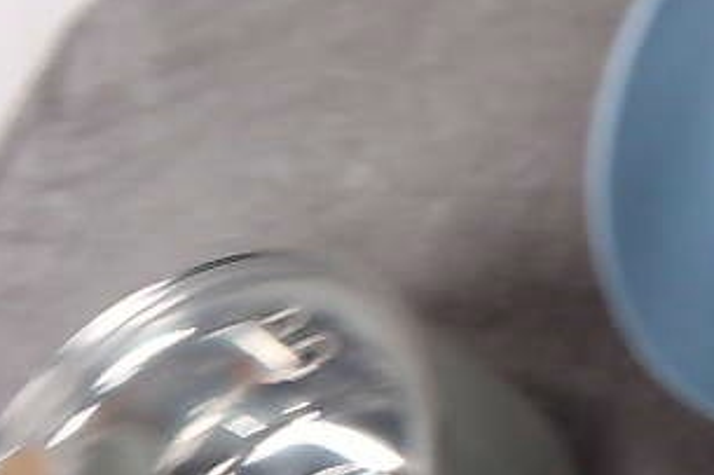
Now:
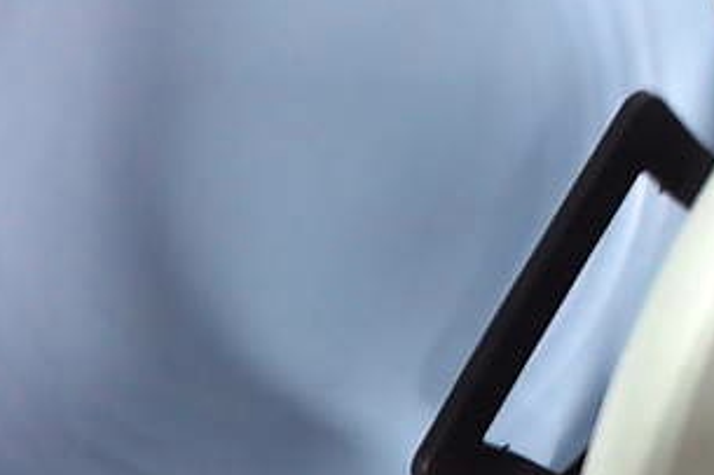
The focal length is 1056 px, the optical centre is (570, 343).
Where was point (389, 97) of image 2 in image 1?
out of view
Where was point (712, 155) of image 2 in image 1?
out of view
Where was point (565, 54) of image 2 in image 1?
out of view
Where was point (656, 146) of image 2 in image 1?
out of view
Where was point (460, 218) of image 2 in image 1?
out of view
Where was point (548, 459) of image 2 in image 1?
out of view
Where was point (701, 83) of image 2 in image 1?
out of view
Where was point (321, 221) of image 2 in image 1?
out of view
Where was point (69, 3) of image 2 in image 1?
out of view
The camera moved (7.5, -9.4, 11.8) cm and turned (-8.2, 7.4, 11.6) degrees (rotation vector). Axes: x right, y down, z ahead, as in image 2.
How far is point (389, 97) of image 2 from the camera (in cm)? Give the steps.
Match in image 1: out of view, so can't triangulate
Estimated depth ≈ 24.5 cm
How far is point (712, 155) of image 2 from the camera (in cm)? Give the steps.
Match in image 1: out of view, so can't triangulate
Estimated depth ≈ 26.5 cm
